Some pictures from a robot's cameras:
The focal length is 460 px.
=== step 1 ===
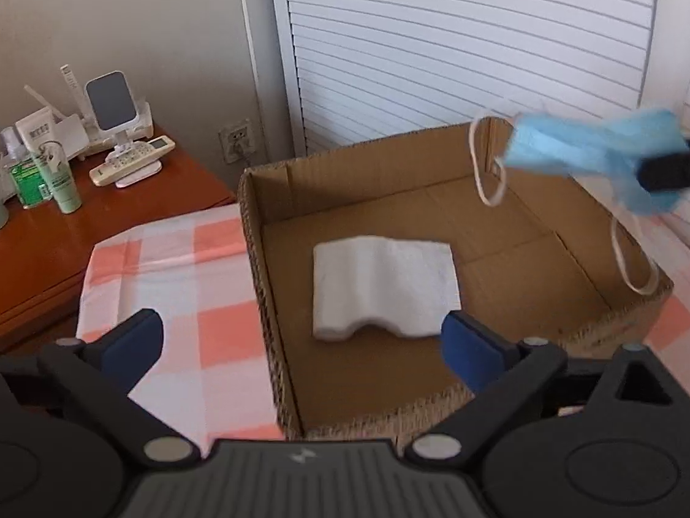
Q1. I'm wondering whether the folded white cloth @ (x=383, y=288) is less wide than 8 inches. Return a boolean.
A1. true

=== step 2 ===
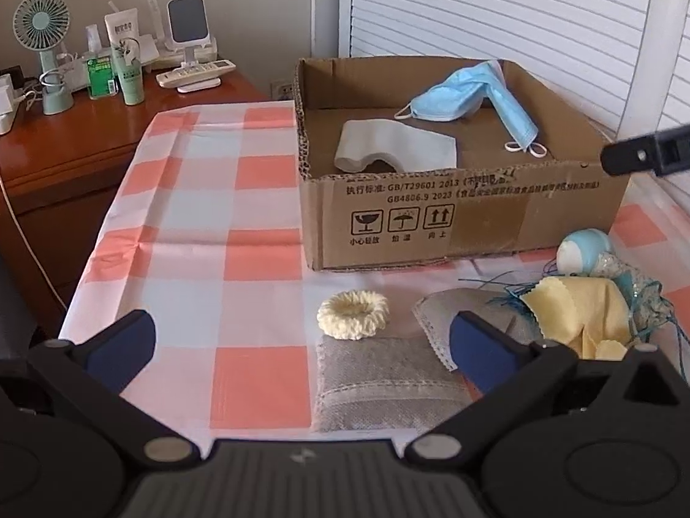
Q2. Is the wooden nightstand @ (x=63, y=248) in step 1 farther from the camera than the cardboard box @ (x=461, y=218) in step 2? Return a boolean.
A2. true

